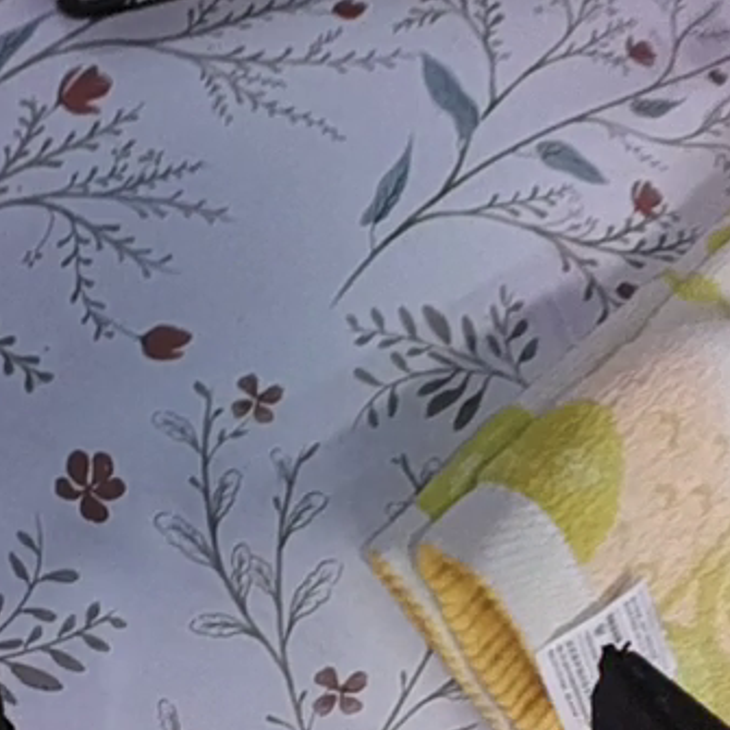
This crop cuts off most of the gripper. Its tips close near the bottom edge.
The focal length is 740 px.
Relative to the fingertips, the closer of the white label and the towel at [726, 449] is the white label.
